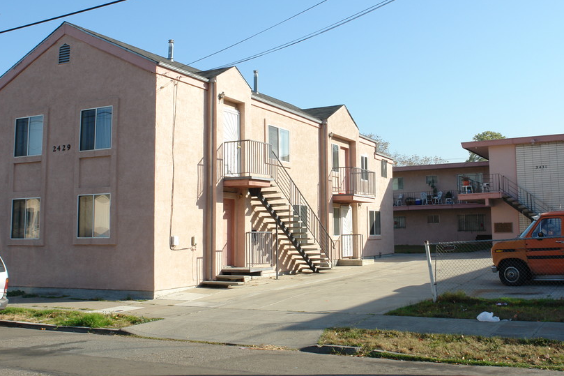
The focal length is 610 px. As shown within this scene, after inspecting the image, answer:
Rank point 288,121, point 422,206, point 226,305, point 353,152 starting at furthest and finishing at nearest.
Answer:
point 422,206, point 353,152, point 288,121, point 226,305

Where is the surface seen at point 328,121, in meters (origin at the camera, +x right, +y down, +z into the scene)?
(2.00, -2.87, 25.95)

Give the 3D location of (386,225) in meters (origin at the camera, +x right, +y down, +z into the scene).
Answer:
(5.72, 2.06, 33.10)

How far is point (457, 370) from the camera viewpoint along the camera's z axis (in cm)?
781

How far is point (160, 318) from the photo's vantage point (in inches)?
518

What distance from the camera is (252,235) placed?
66.2 feet

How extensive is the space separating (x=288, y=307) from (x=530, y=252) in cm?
654

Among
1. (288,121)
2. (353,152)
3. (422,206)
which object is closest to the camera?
(288,121)

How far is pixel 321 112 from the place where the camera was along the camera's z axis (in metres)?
27.1

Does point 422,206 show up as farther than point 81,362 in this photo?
Yes

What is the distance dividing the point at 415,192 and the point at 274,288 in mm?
26014

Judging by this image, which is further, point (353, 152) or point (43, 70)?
point (353, 152)

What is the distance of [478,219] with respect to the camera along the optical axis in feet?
130

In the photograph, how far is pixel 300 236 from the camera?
70.6 feet

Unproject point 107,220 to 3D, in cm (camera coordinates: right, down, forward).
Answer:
(-492, 90, 1762)

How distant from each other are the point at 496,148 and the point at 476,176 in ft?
29.4

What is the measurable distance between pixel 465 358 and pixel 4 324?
31.6ft

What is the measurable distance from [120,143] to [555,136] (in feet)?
71.7

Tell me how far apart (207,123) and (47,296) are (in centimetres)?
687

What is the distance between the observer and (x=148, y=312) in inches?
553

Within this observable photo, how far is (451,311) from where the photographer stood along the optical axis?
11.7 meters

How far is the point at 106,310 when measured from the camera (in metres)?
14.8

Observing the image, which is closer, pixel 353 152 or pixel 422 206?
pixel 353 152
